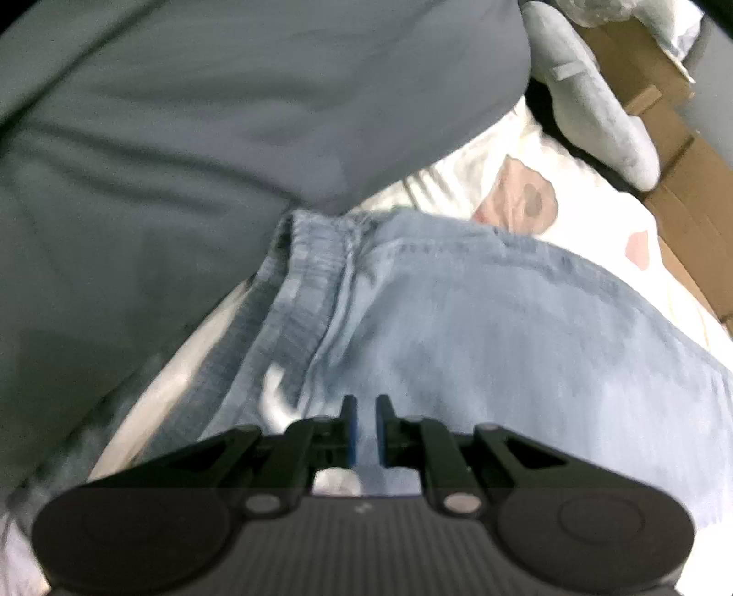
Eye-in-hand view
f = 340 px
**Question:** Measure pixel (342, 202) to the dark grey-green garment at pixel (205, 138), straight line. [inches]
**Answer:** 4.9 inches

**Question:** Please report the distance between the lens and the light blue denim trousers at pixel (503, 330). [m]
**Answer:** 0.255 metres

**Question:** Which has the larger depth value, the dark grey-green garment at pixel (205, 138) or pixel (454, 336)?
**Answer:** pixel (454, 336)

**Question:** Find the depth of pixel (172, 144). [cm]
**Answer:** 12.5 centimetres

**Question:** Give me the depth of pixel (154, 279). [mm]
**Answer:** 160 millimetres

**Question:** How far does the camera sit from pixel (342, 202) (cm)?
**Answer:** 24.3 centimetres

